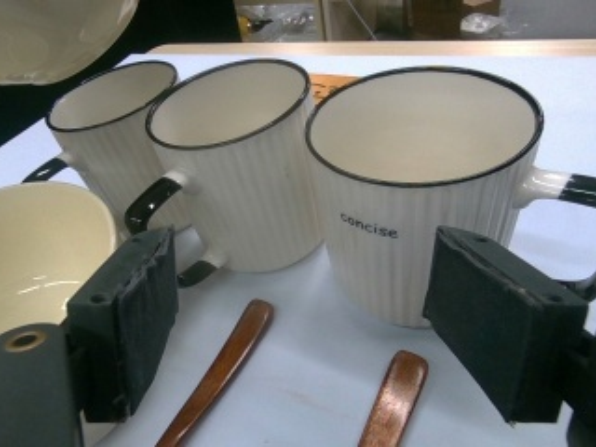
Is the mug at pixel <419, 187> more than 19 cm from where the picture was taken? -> no
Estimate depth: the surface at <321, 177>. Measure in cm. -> 16 cm
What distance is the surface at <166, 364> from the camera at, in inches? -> 8 in
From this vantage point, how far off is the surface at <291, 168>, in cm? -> 20 cm
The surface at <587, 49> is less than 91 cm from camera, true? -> yes
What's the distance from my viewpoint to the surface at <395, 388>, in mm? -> 180 mm
